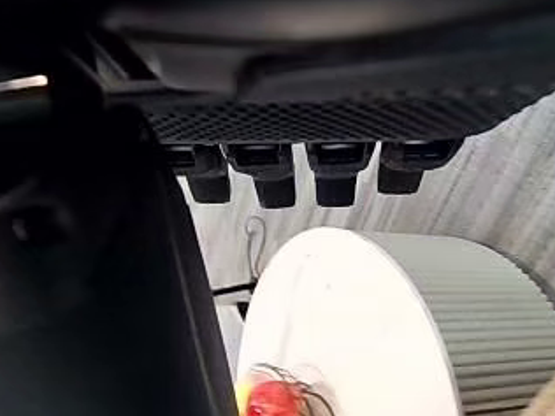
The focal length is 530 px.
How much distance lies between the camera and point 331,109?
0.075 meters

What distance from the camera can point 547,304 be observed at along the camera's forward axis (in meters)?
0.675

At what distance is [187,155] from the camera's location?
9.8cm

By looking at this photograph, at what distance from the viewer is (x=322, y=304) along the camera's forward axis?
29.32 inches

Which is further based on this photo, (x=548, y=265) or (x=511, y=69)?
(x=548, y=265)

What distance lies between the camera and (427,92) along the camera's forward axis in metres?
0.064

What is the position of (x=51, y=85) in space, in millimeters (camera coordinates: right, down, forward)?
(-23, -12, 56)

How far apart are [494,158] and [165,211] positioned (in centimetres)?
79.6

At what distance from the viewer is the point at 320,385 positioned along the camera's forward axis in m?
0.745

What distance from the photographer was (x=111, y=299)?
0.182ft

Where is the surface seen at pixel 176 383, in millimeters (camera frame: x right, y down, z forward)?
(-12, 21, 61)

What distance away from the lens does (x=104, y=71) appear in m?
0.059

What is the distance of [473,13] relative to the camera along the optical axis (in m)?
0.053

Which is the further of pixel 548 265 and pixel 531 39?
pixel 548 265

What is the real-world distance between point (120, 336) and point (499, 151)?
80.6cm

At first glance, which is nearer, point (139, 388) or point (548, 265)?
point (139, 388)

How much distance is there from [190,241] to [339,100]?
2.6 cm

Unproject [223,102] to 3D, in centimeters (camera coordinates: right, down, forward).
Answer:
(-0.6, -1.2, 6.5)

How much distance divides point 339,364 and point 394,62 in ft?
2.285

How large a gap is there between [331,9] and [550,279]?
763mm
